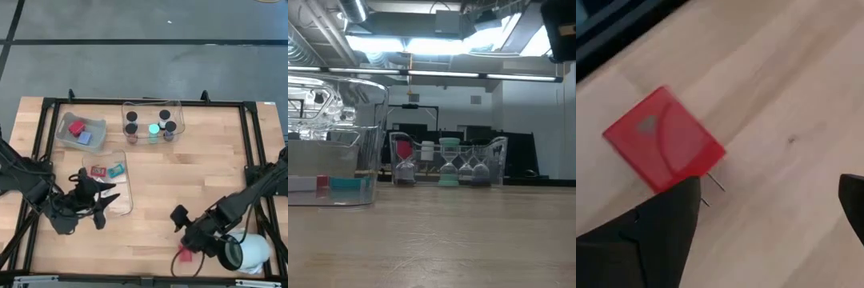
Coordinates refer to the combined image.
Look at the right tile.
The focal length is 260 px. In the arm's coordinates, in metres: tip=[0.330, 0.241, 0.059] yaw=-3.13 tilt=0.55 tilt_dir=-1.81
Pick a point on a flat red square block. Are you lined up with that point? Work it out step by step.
Flat red square block: at (663, 140)
Going straight down, the gripper lands at: (749, 187)
Offset right in the image ≈ -0.053 m
Offset up in the image ≈ 0.026 m
Image right, in the arm's axes = (cos(yaw), sin(yaw)) = (cos(-3.13), sin(-3.13)) = (-1.000, -0.012)
Image up, in the arm's axes = (-sin(yaw), cos(yaw)) = (0.012, -1.000)
Move = offset right × image right + offset up × image up = -0.053 × (-1.000, -0.012) + 0.026 × (0.012, -1.000) = (0.053, -0.025) m
New position = tip + move = (0.330, 0.241) + (0.053, -0.025) = (0.383, 0.216) m
Distance to move = √(0.053² + (-0.025)²) = 0.059 m
Lined up (within 0.02 m)? 0.059 ≥ 0.02, so no
